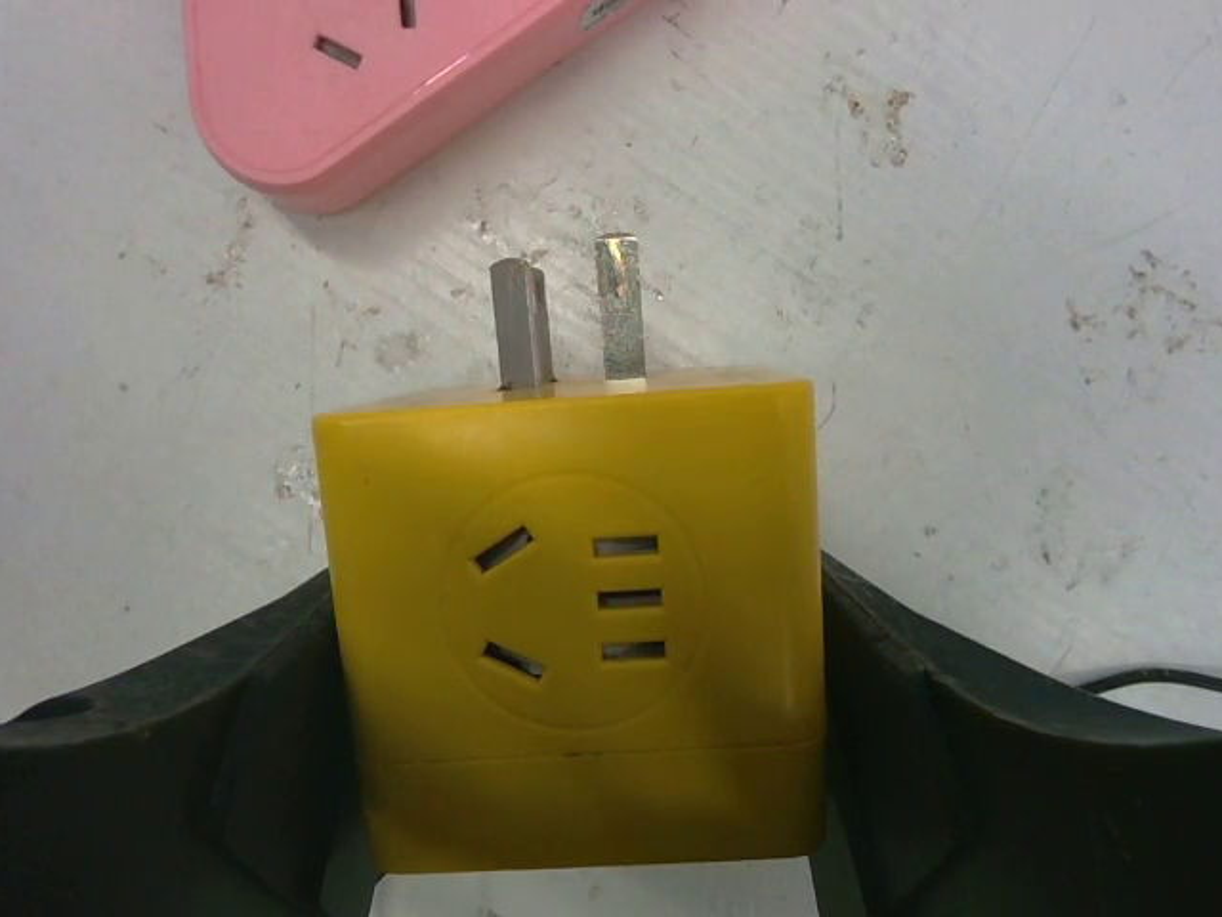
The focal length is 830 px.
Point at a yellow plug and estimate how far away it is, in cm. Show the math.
Pixel: (573, 612)
Edge pixels: (328, 563), (819, 542)
Apparent span = sqrt((819 - 328)^2 + (563 - 542)^2) = 491 px
True span ≈ 5.6 cm
Distance from the camera = focal length * true span / apparent span = 830 * 5.6 / 491 = 9.5 cm
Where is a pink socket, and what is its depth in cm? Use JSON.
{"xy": [365, 86], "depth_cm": 13.5}
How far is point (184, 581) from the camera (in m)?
0.166
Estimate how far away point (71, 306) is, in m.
0.166
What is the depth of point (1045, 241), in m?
0.164
